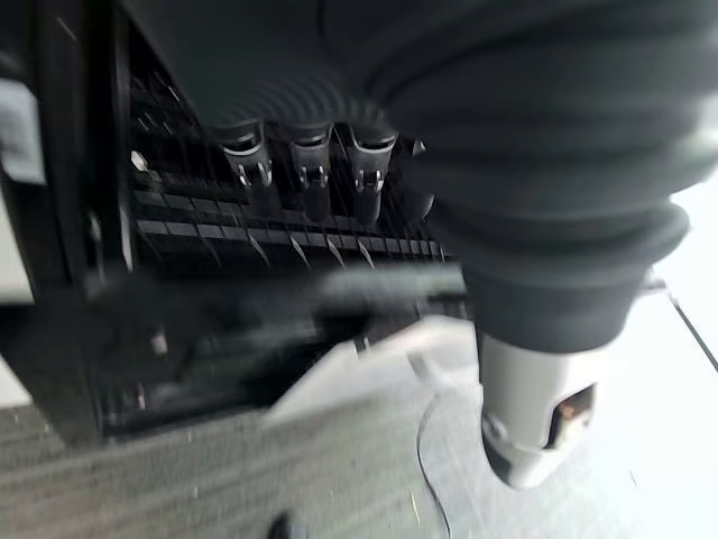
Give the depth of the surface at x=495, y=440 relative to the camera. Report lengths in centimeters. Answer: 10.0cm
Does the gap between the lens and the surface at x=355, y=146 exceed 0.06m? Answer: Yes
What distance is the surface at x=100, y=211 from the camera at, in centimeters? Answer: 16.5cm
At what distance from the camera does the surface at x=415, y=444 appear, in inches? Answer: 33.3in
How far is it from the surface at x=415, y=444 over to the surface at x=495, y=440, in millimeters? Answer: 822mm
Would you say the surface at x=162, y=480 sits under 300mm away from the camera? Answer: No
